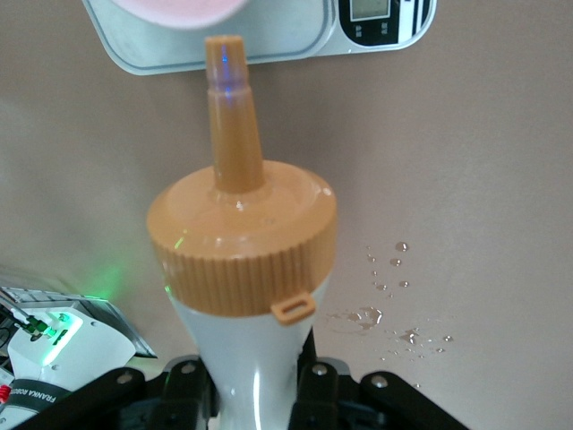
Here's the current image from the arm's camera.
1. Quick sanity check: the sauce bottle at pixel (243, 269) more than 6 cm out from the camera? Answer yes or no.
yes
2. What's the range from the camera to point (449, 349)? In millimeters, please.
434
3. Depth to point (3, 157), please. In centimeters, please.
36.5
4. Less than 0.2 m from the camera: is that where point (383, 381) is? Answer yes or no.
yes
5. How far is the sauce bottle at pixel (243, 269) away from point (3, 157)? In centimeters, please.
41.7
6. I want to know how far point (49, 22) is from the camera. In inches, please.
10.0
